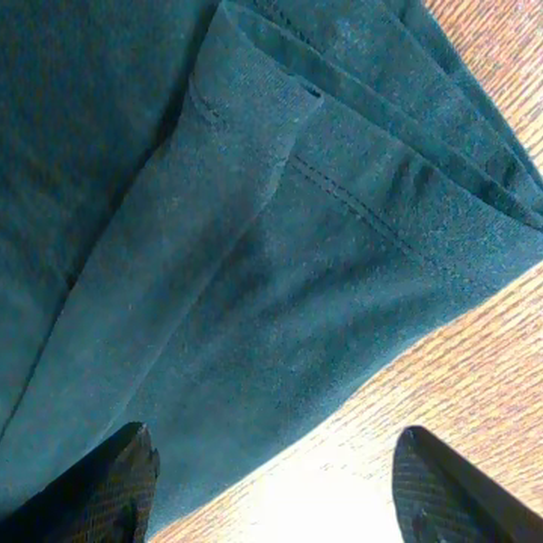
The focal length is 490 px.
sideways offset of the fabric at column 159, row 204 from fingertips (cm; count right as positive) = -4.0
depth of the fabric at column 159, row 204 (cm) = 16.9
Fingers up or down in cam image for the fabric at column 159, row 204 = up
